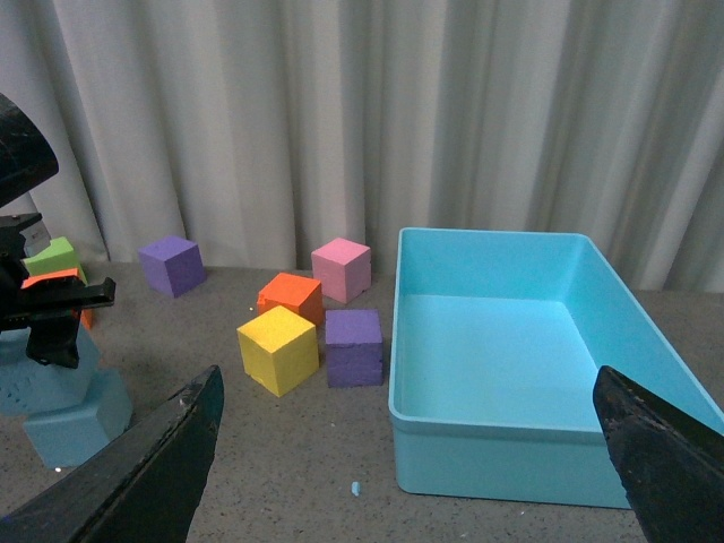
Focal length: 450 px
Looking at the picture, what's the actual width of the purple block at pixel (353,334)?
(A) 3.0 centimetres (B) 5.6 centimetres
B
